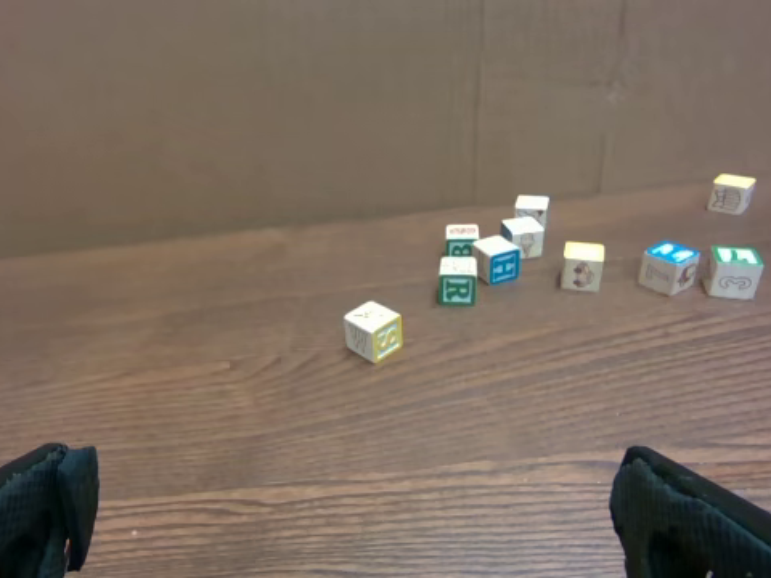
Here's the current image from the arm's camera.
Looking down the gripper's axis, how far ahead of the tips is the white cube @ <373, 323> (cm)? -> 25.8
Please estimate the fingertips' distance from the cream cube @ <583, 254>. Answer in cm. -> 40.0
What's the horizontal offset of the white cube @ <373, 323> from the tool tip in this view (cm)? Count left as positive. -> -2.8
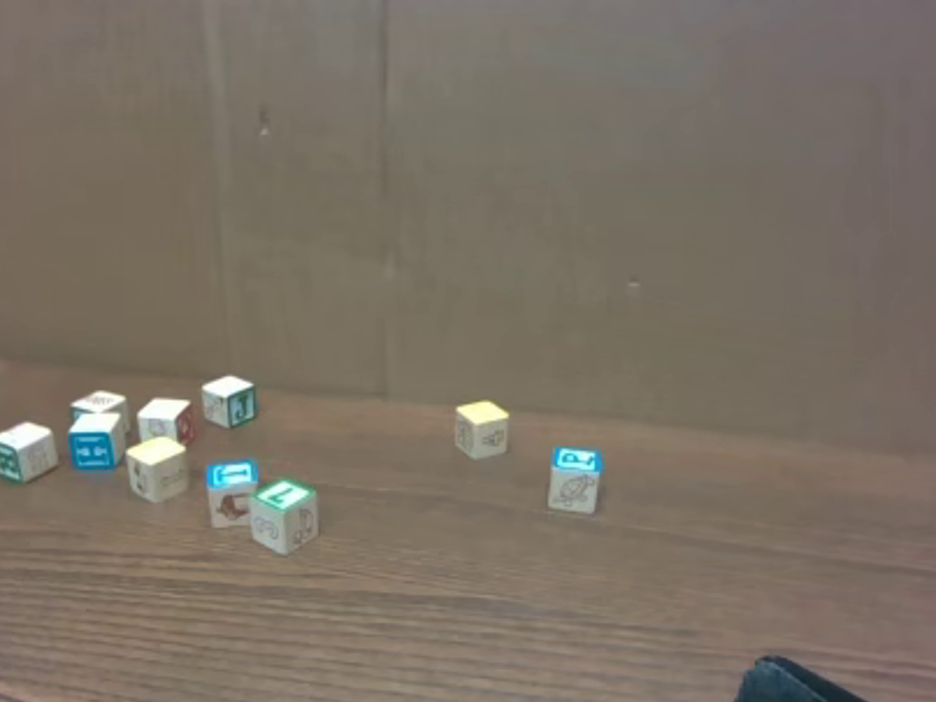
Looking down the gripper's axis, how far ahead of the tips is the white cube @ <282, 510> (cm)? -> 30.1
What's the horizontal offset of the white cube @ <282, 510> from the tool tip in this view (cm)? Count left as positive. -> +5.7
